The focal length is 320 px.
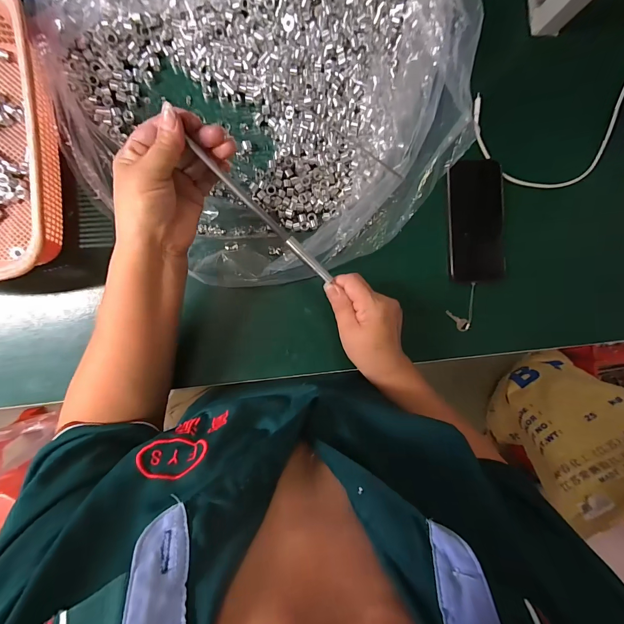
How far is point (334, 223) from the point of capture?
1.297 feet

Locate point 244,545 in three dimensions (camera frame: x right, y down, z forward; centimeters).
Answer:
(-3.6, 12.5, 17.0)

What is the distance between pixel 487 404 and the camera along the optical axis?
4.028 feet

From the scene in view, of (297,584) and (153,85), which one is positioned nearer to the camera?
(297,584)

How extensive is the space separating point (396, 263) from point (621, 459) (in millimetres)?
874

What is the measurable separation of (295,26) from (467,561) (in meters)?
0.518

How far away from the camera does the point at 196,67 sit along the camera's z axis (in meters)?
0.385

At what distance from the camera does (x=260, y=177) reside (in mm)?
396

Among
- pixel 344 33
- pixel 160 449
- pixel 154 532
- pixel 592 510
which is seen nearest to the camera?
pixel 154 532

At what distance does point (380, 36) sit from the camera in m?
0.373

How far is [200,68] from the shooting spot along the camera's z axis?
38.5 centimetres

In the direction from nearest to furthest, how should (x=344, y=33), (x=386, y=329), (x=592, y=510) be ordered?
(x=386, y=329) < (x=344, y=33) < (x=592, y=510)

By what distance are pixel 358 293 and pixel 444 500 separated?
194mm

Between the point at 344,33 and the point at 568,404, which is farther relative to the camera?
the point at 568,404

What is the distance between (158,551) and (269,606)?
5.8cm

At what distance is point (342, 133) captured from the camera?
39.7cm

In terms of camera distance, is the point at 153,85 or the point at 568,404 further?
the point at 568,404

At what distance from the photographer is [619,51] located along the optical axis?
44.6 centimetres

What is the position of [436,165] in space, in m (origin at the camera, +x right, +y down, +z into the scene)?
(0.150, -0.177, 0.385)

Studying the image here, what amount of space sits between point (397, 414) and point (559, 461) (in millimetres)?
914

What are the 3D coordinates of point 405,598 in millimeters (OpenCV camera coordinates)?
(45, 138, 154)

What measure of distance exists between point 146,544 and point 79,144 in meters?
0.408

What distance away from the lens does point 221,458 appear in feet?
0.712
